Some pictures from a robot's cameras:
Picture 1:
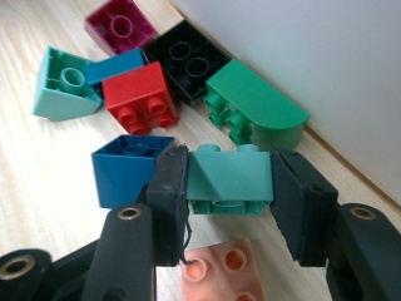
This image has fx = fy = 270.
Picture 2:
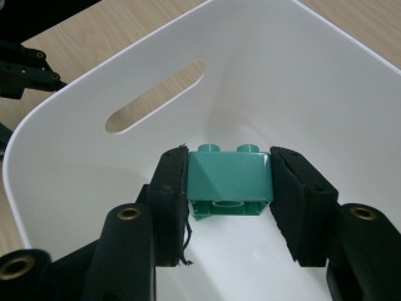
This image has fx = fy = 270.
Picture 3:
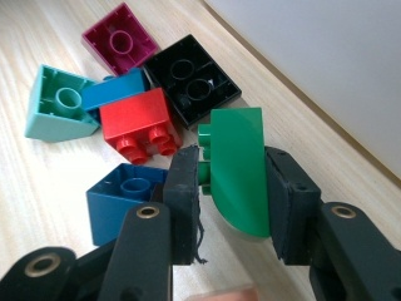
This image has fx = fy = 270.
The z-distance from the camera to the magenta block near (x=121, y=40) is 17 cm.
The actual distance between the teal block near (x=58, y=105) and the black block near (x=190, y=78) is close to 7 cm.
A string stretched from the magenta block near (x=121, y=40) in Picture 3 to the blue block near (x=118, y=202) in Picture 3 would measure 12 cm.
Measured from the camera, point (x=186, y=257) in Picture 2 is 24 cm away.
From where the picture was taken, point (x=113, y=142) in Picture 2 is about 20 cm away.
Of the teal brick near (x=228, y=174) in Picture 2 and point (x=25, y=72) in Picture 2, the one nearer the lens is the teal brick near (x=228, y=174) in Picture 2.
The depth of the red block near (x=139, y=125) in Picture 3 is 12 cm.
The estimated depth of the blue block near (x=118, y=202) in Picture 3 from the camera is 9 cm.
